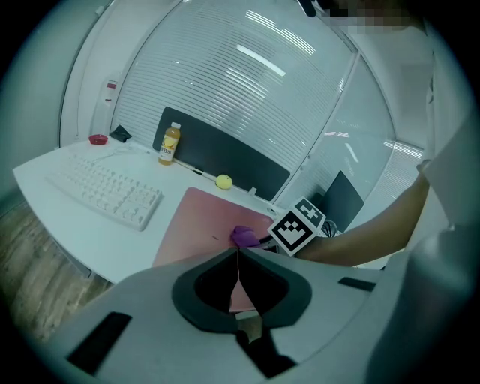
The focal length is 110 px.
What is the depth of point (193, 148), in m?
0.54
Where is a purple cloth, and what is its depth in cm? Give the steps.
Position in the image: (244, 235)
Opposite edges: (230, 236), (256, 236)
Size in pixels = 256 − 230 = 26 px
Physical size ≈ 7.3 cm
Depth = focal length × physical size ÷ size in pixels = 110 × 7.3 ÷ 26 = 30.9 cm
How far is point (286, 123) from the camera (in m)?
0.56
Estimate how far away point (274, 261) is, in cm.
7.6
